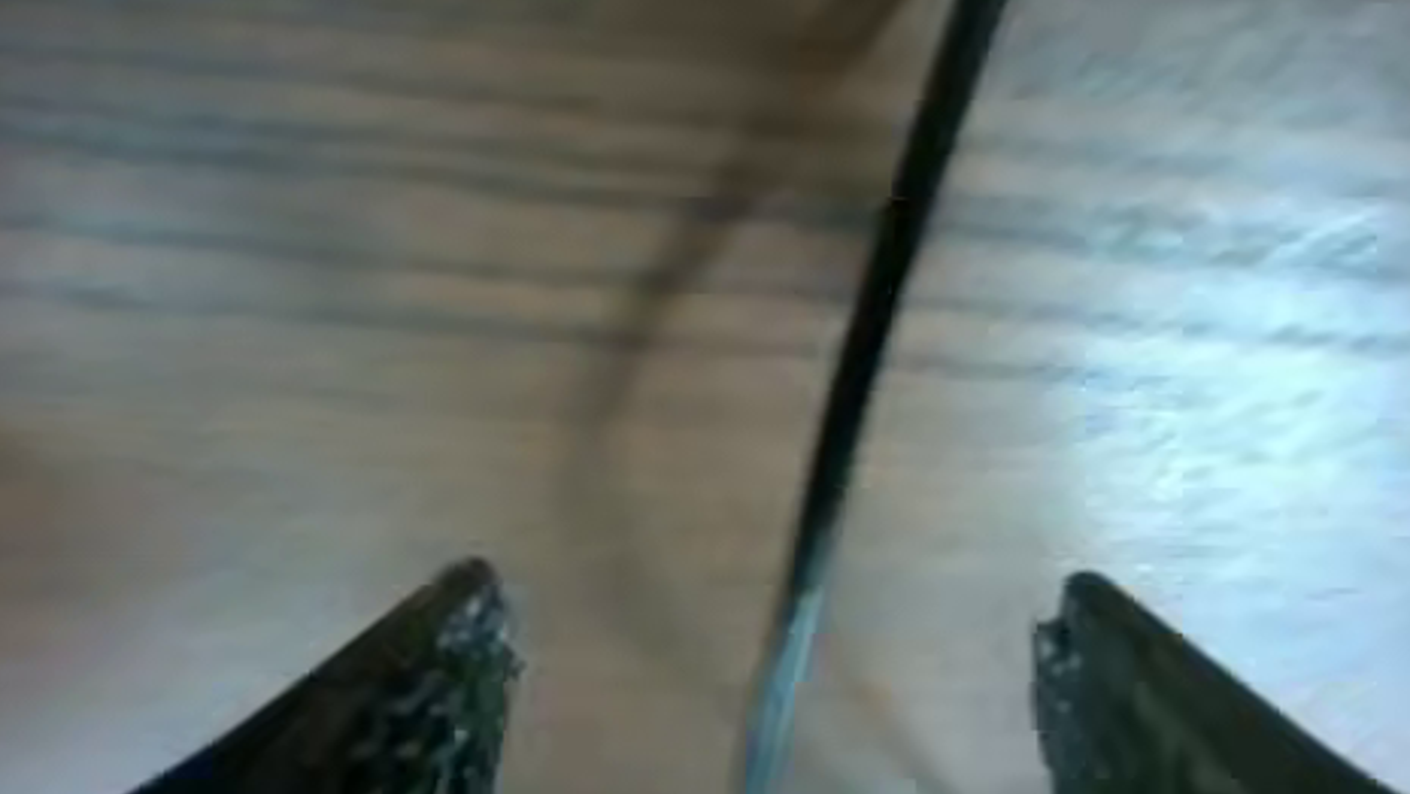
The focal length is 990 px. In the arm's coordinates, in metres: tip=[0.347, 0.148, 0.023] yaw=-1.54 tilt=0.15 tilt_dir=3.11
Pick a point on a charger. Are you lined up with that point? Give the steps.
Charger: at (902, 228)
Where the gripper would land: (789, 386)
Error right in the image: about 0.012 m
Error up in the image: about 0.027 m
Image right, in the arm's axes = (cos(yaw), sin(yaw)) = (cos(-1.54), sin(-1.54)) = (0.031, -1.000)
Image up, in the arm's axes = (-sin(yaw), cos(yaw)) = (1.000, 0.031)
Move = error right * image right + error up * image up = 0.012 * (0.031, -1.000) + 0.027 * (1.000, 0.031) = (0.027, -0.011) m
Goal = tip + move = (0.347, 0.148) + (0.027, -0.011) = (0.374, 0.137) m
Distance to move = sqrt(0.027^2 + (-0.011)^2) = 0.029 m
Lined up (within 0.02 m)? 0.029 >= 0.02, so no
